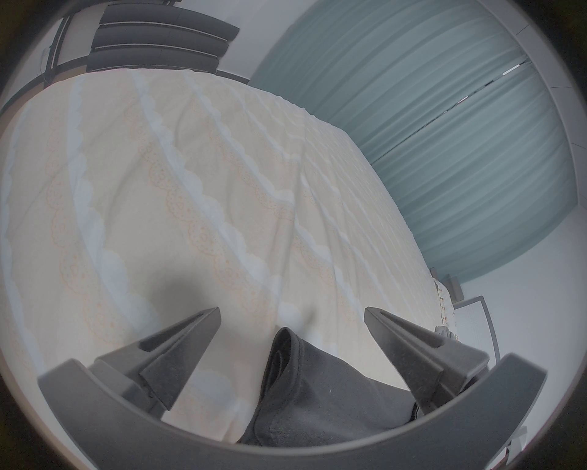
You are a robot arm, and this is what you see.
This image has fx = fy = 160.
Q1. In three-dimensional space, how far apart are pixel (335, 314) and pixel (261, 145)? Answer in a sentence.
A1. Pixel (335, 314) and pixel (261, 145) are 0.227 metres apart.

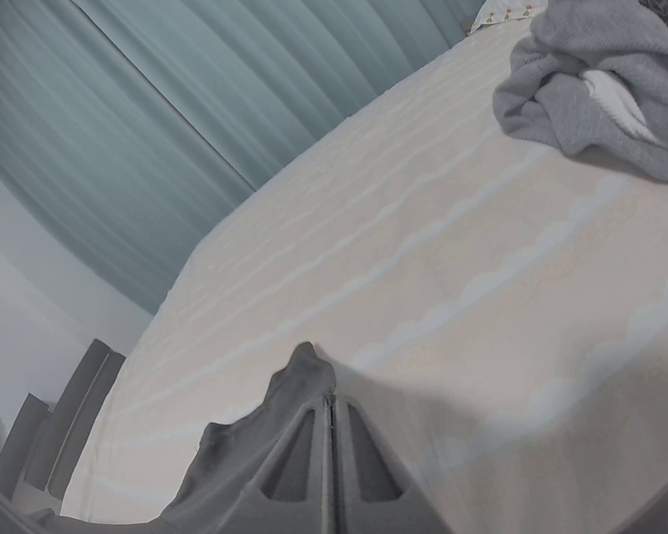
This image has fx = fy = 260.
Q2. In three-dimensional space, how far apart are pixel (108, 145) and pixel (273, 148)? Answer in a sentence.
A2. Pixel (108, 145) and pixel (273, 148) are 1.082 metres apart.

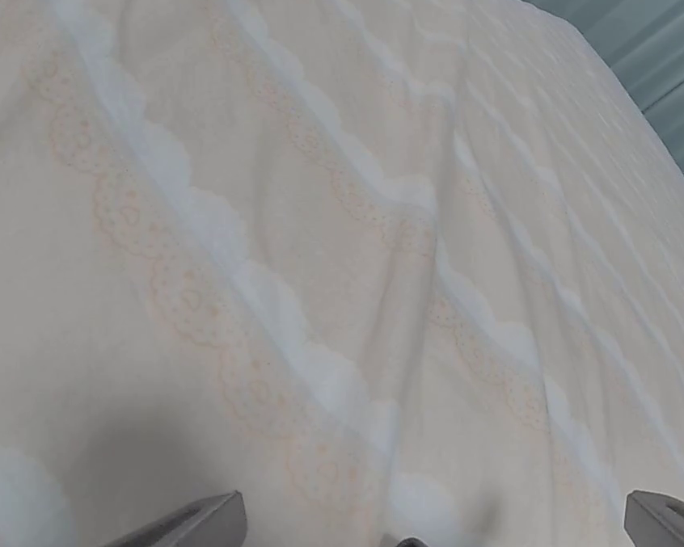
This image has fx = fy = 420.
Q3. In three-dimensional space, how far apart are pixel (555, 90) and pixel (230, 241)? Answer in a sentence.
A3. Pixel (555, 90) and pixel (230, 241) are 0.448 metres apart.

